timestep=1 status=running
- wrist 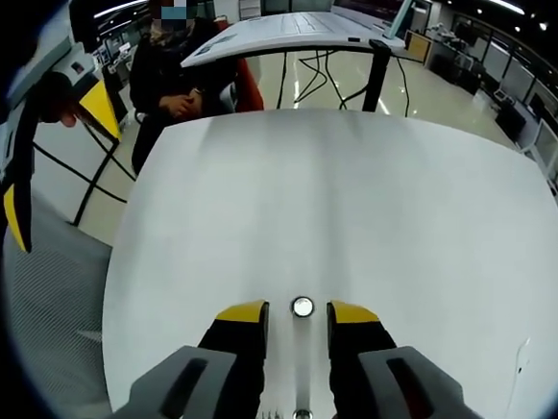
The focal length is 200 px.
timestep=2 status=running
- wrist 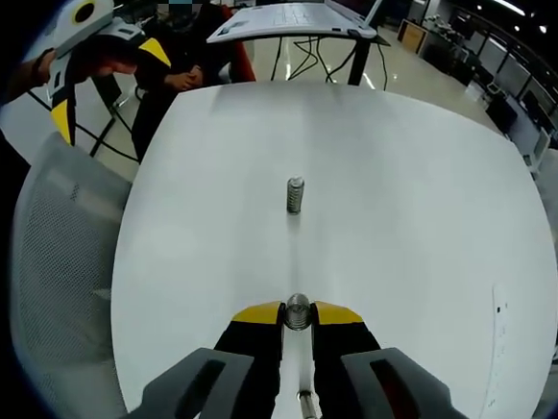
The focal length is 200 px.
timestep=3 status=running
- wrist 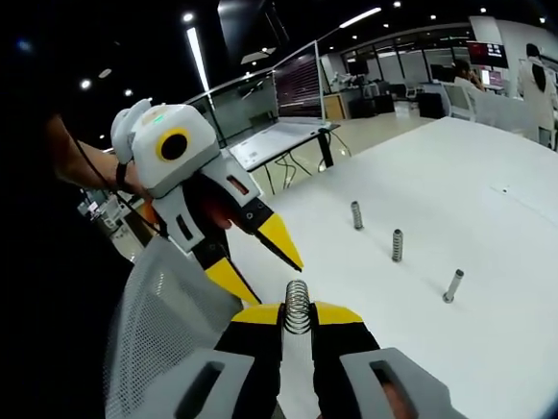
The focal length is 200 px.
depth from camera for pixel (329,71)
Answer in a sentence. The depth is 4.750 m.
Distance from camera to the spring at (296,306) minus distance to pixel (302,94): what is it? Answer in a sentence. Depth difference is -0.430 m.
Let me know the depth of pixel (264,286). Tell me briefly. Maybe 0.330 m.
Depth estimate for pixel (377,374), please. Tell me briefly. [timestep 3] Looks like 0.045 m.
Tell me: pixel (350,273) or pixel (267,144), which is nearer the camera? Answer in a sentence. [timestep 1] I'd say pixel (350,273).
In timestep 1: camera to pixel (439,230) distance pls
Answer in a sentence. I'd say 0.186 m.
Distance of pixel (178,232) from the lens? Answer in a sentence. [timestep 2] I'd estimate 0.224 m.
